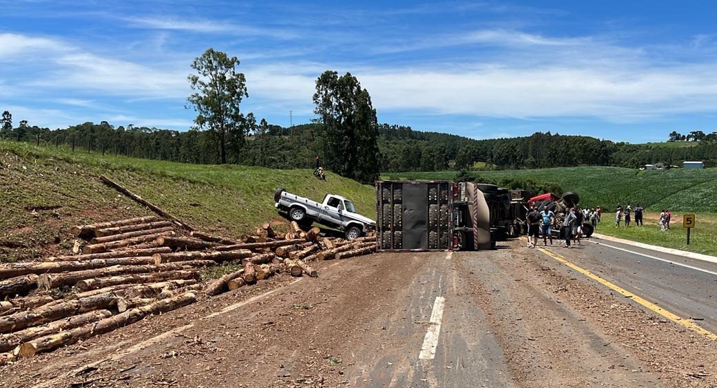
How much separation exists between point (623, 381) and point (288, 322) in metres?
4.77

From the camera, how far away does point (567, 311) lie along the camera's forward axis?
8539mm

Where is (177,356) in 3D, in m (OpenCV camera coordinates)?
(-2.22, 1.99, 6.46)

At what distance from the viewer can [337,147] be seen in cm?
6731

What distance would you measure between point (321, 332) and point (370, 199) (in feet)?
142

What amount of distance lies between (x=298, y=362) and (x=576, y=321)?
4.30 meters

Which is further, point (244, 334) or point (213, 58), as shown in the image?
point (213, 58)

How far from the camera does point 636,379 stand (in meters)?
5.35

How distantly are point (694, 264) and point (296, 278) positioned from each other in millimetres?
11374

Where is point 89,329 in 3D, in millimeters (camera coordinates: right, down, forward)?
(-3891, 1960, 7617)

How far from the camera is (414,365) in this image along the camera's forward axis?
19.3ft

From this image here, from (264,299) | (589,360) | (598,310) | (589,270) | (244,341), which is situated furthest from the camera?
(589,270)

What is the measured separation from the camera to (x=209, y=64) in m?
51.6

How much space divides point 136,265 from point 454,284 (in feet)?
22.8

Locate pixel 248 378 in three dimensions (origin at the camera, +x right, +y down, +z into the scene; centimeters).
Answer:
(-118, 198, 562)

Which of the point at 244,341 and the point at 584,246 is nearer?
the point at 244,341

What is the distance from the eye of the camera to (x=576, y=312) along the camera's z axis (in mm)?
8430

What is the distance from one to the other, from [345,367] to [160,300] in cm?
490

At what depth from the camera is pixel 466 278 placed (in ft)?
40.3

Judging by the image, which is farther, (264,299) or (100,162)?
(100,162)

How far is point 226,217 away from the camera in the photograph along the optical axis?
22.3 meters

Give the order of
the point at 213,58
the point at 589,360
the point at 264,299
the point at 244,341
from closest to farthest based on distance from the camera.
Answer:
the point at 589,360 → the point at 244,341 → the point at 264,299 → the point at 213,58

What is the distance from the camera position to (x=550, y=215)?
2362cm
